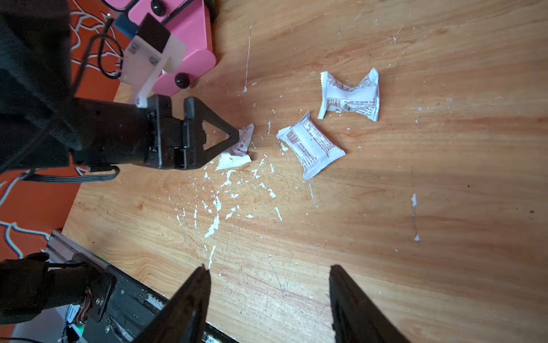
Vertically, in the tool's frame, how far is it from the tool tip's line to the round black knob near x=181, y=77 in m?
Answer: Should be 0.065 m up.
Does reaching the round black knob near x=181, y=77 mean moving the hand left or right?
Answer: That's left.
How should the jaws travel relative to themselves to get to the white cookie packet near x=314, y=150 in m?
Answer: You'd move 0.055 m right, 0.001 m up and 0.156 m forward.
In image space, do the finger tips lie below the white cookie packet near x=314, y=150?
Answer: Yes.
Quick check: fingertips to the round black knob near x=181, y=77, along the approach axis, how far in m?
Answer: That'd be 0.385 m.
